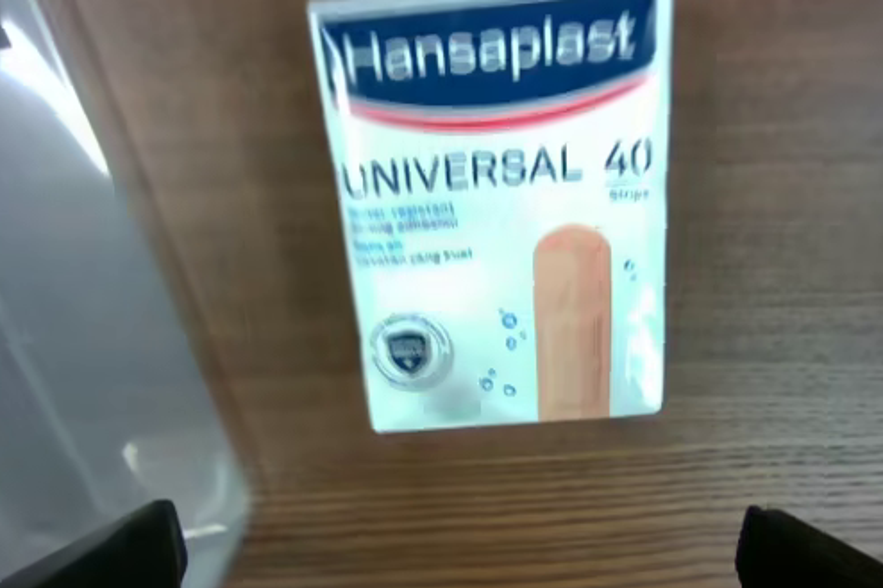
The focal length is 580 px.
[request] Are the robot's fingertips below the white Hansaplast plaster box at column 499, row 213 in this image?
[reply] yes
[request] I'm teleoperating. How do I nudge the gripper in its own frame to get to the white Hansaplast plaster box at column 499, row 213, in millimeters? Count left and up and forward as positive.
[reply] -5, 37, 64
